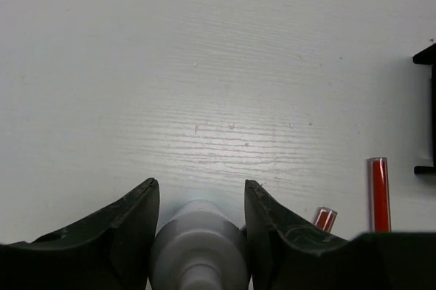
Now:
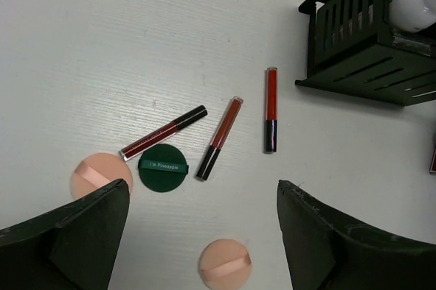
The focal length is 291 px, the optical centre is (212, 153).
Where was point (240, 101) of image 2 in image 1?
[333, 213]
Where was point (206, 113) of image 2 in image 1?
hidden
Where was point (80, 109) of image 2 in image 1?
hidden
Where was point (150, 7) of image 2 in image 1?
[200, 95]
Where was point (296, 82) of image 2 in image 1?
[417, 169]
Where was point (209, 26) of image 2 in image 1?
[282, 108]
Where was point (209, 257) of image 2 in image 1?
out of view
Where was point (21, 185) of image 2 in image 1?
out of view
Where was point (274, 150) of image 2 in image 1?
hidden
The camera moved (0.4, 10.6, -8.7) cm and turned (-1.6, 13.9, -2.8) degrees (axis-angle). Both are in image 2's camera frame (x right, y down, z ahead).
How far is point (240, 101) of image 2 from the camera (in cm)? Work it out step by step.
Match in image 1: (333, 213)
Lens distortion: small
Without the rotation = (333, 213) rotated by (1.6, -13.9, 2.8) degrees = (253, 205)
Shift in y = 205 - 101 = 104 px
Pixels from centre = 205 - 153 = 52 px
Depth = (focal length * move down - pixels from centre * move ahead) / shift = (291 * 10.6 - 52 * (-8.7)) / 104 = (3084.6 - (-452.4)) / 104 = 3537 / 104 = 34.0 cm
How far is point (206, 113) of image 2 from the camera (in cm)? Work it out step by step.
Match in image 1: hidden, so can't triangulate
Depth by eye: about 32.9 cm
